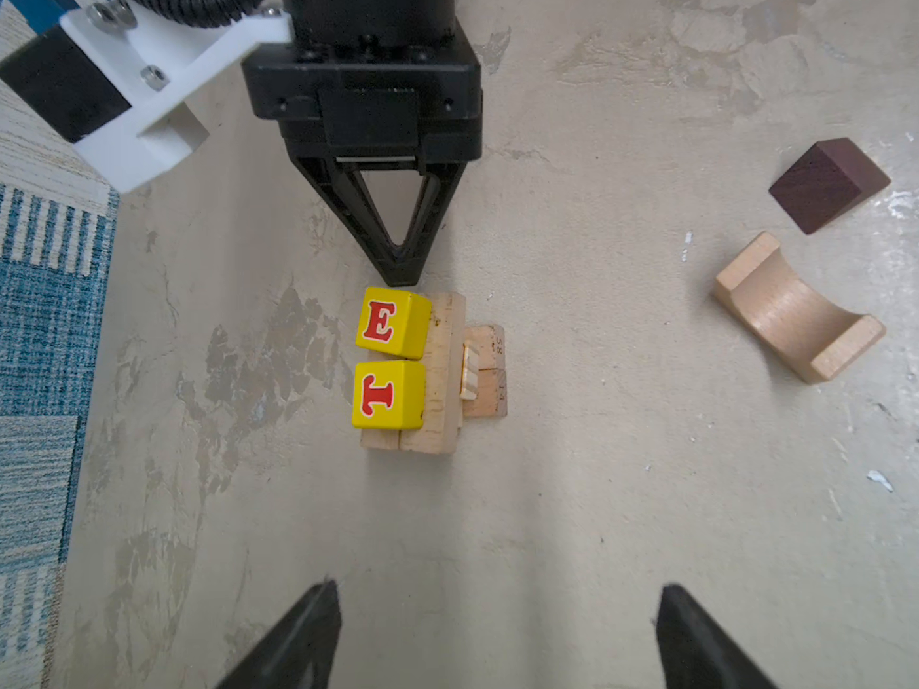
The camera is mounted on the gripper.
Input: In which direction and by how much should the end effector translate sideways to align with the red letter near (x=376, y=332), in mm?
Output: 56 left
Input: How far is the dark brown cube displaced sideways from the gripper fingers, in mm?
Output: 155 right
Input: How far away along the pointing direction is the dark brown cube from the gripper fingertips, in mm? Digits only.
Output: 140
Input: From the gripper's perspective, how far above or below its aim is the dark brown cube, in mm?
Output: 51 up
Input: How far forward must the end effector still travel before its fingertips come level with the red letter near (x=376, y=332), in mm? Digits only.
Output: 126
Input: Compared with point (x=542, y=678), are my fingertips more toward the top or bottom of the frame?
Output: top
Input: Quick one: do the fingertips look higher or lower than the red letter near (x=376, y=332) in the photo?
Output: lower
